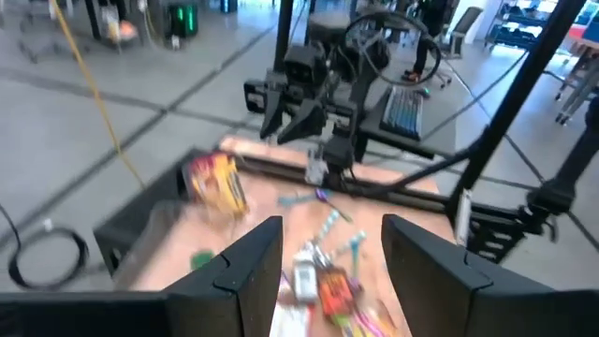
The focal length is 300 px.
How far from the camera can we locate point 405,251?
0.282 feet

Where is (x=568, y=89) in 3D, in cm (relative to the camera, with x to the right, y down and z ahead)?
(395.9, -122.1, 444.7)

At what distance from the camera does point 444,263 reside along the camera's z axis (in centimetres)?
6.9

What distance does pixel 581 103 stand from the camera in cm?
389.8

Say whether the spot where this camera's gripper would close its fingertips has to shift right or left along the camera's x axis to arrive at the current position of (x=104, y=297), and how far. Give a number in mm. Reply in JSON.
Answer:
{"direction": "left", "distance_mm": 33}

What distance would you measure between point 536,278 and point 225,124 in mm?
2591

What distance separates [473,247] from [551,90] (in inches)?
226.79

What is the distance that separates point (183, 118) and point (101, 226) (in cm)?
192.9

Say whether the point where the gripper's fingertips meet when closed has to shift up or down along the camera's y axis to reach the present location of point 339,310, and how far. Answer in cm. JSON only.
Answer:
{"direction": "down", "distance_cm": 24.8}

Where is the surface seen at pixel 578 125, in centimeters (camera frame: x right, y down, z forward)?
(368.5, -60.9, 398.6)

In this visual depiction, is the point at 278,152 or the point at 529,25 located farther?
the point at 529,25

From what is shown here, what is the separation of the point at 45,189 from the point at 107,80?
177.2 centimetres

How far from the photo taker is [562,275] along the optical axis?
192.2 centimetres

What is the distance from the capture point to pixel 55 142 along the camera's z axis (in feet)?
7.292

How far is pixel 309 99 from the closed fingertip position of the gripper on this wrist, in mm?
358

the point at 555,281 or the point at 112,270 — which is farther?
the point at 555,281

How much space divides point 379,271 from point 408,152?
1.785ft

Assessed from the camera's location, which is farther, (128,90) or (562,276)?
(128,90)

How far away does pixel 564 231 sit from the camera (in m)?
2.289

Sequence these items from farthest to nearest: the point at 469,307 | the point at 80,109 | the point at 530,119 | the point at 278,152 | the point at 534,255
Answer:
the point at 530,119 > the point at 80,109 > the point at 534,255 > the point at 278,152 > the point at 469,307

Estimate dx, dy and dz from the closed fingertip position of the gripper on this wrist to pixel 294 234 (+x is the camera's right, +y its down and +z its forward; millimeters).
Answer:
(-29, 138, 647)

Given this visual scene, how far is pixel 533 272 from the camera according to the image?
1.902 m

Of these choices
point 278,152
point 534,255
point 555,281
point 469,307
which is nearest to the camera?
point 469,307

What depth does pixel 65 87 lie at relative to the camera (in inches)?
114.92

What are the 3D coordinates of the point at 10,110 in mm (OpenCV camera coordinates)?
(-2394, -500, 2467)

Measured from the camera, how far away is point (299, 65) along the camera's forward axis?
0.427 metres

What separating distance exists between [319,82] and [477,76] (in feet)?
15.674
